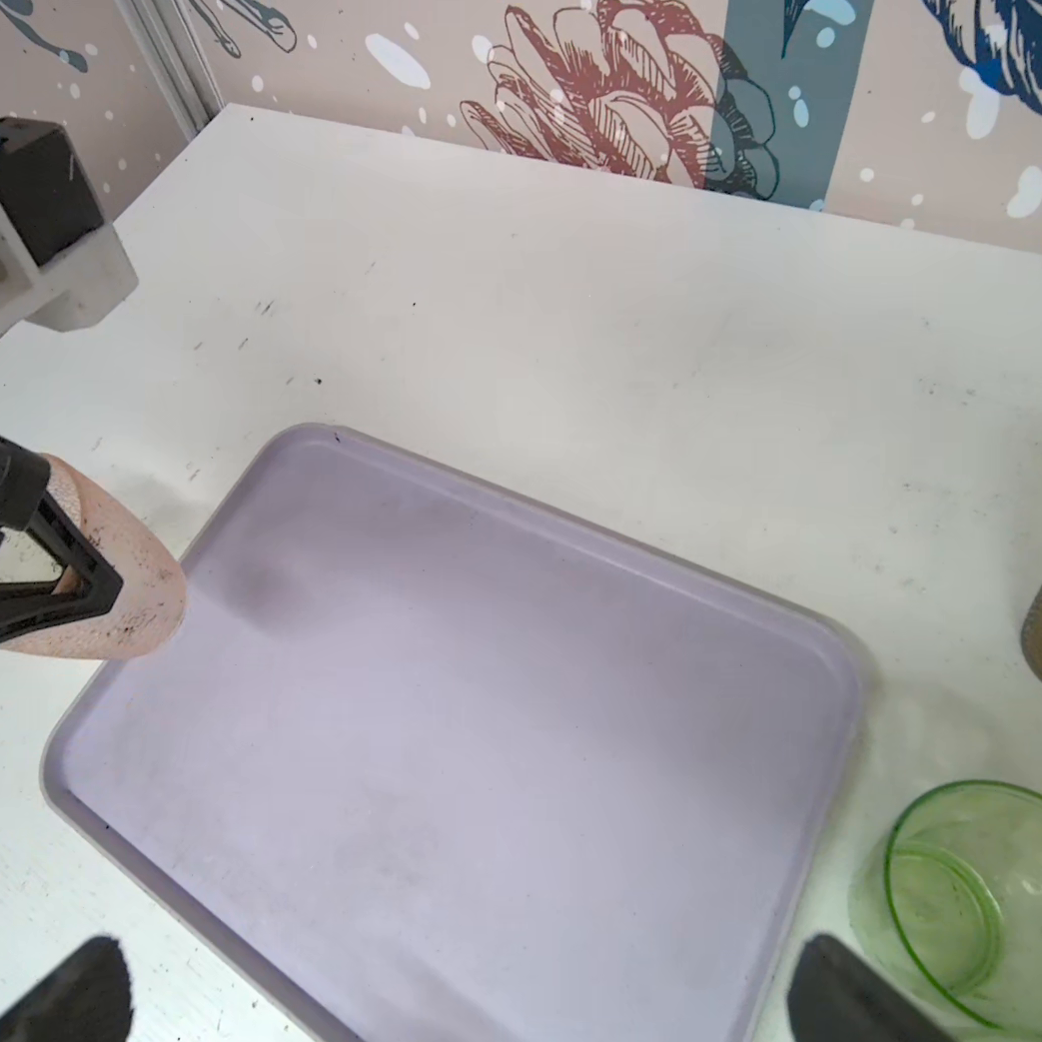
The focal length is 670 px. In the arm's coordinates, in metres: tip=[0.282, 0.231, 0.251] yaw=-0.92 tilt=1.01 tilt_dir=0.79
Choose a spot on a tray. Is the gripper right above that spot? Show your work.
Tray: pixel (468, 762)
Going straight down, the gripper lands at: (571, 987)
Offset right in the image ~ -0.044 m
Offset up in the image ~ 0.095 m
Image right, in the arm's axes = (cos(yaw), sin(yaw)) = (cos(-0.92), sin(-0.92)) = (0.606, -0.796)
Image up, in the arm's axes = (-sin(yaw), cos(yaw)) = (0.796, 0.606)
Move = offset right * image right + offset up * image up = -0.044 * (0.606, -0.796) + 0.095 * (0.796, 0.606) = (0.049, 0.093) m
Goal = tip + move = (0.282, 0.231) + (0.049, 0.093) = (0.331, 0.324) m
Distance to move = sqrt(0.049**2 + 0.093**2) = 0.105 m
Lined up (within 0.02 m)? 0.105 >= 0.02, so no
